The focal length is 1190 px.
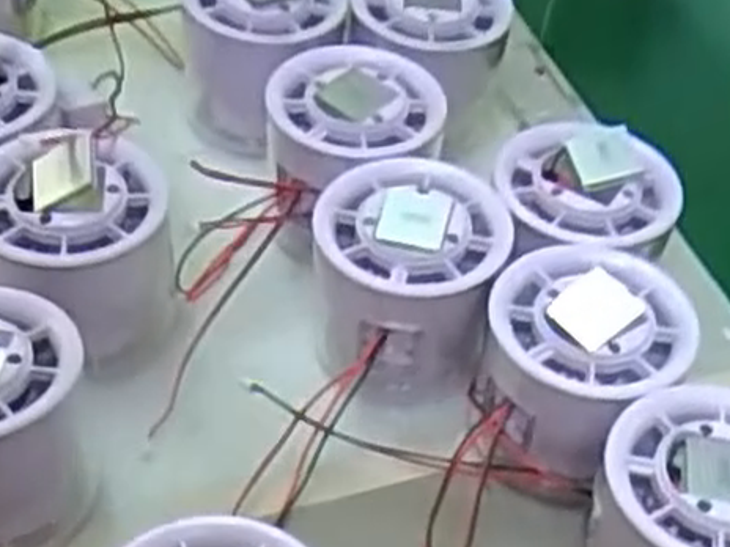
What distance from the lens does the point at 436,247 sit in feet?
1.15

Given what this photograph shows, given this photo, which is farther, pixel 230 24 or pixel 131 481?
pixel 230 24

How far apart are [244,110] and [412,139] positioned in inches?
3.36

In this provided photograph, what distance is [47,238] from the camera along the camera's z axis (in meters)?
0.34

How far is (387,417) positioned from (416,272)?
55 mm

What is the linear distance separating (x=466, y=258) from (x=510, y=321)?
2.7 cm

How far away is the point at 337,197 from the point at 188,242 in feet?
0.18

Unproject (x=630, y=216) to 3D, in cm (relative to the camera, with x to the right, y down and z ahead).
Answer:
(8.0, -1.7, 36.2)

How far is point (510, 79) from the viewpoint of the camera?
50.0 centimetres

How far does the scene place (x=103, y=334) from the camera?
1.235ft

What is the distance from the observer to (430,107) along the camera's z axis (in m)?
0.39

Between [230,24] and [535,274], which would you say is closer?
[535,274]

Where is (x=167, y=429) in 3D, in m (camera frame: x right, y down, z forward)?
(-0.059, 0.047, 0.354)

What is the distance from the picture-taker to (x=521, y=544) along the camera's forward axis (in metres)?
0.34

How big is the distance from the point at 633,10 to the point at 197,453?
373mm

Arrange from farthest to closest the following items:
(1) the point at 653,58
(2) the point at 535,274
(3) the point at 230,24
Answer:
1. (1) the point at 653,58
2. (3) the point at 230,24
3. (2) the point at 535,274

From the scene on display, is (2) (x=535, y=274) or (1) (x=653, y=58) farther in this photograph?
(1) (x=653, y=58)

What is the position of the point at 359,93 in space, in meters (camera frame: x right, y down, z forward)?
(-0.002, -0.058, 0.398)

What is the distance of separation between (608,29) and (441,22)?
22.2cm

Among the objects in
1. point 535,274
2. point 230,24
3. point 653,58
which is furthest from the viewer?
point 653,58

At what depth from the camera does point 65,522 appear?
0.33 m

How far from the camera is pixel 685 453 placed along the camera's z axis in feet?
0.98

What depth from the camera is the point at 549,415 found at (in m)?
0.32
